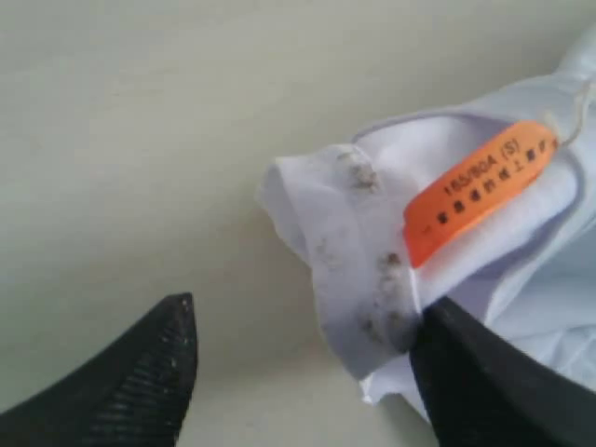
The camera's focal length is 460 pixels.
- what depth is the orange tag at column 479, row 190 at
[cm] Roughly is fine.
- 11cm
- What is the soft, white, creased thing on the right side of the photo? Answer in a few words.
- A piece of white fabric, probably clothing
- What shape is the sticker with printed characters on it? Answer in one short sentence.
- It is a long strip with rounded ends.
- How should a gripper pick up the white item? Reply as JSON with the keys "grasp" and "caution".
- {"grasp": "pinch a fold of the fabric between the two fingers", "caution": "pull gently so the fabric doesn't slip or snag"}
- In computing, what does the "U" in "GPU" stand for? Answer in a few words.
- Unit
